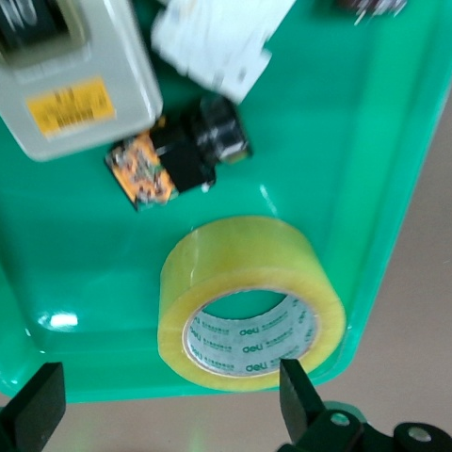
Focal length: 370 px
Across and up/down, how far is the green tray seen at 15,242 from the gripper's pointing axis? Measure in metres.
0.102 m left / 0.049 m up
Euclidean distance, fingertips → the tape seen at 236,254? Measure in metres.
0.069 m
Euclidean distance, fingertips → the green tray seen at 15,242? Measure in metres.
0.131 m
